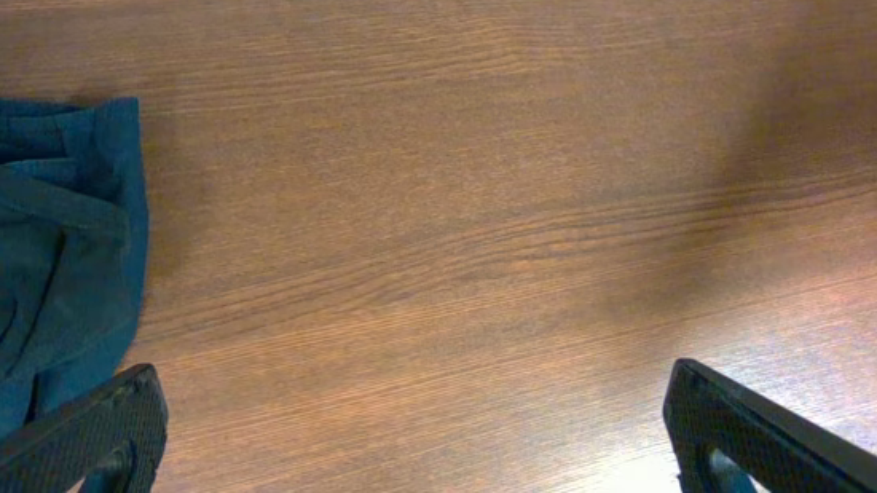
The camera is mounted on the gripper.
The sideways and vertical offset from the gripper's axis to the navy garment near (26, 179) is 23.6 cm left and 4.9 cm down.
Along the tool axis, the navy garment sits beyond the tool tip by 21.3 cm.
